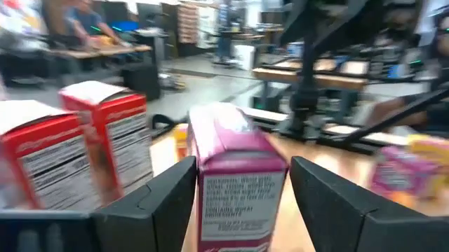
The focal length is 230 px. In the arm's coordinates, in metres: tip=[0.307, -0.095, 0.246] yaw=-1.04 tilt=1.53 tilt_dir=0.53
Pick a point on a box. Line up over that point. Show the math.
Box: pixel (235, 183)
Going straight down, the gripper lands at: (247, 167)
Offset right in the picture ≈ -0.006 m
Offset up in the picture ≈ -0.016 m
Picture right, in the arm's axes = (cos(yaw), sin(yaw)) = (cos(-1.04), sin(-1.04)) = (0.506, -0.862)
Picture up, in the arm's axes = (-sin(yaw), cos(yaw)) = (0.862, 0.506)
Move = offset right · picture right + offset up · picture up = -0.006 · (0.506, -0.862) + (-0.016) · (0.862, 0.506) = (-0.017, -0.003) m
Goal = tip + move = (0.307, -0.095) + (-0.017, -0.003) = (0.290, -0.098) m
Distance to move = √((-0.017)² + (-0.003)²) = 0.017 m
Lined up already (within 0.02 m)? 0.017 < 0.02, so yes
